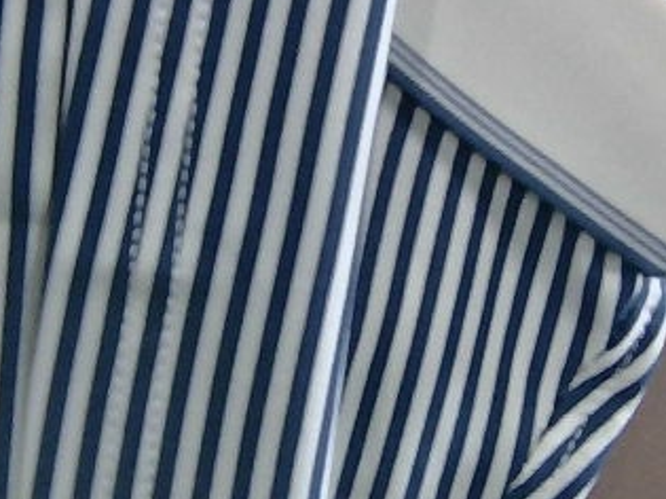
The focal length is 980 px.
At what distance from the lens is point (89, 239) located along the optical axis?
152 mm

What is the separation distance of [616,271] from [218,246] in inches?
2.81

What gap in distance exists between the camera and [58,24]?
153 mm

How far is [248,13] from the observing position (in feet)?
0.518

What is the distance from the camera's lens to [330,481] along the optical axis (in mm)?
171

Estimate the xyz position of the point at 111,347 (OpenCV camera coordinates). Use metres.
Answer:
(-0.035, 0.016, 0.154)

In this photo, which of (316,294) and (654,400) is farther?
(654,400)

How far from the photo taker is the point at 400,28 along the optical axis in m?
0.169

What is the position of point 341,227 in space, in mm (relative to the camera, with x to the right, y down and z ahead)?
(1, -4, 157)

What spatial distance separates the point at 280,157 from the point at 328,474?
0.057 meters

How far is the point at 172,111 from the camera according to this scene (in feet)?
0.514

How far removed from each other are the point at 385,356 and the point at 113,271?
0.166 feet

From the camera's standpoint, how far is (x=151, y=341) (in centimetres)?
15.5

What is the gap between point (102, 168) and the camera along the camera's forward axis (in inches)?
6.03

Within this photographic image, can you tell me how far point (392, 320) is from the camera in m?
0.172

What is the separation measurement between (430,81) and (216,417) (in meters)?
0.068

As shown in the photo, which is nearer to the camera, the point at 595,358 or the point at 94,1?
the point at 94,1

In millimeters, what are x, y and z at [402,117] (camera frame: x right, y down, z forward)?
(12, -23, 173)

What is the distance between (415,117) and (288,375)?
52 mm

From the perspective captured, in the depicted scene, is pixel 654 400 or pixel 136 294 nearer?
pixel 136 294

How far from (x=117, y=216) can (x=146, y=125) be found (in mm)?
15
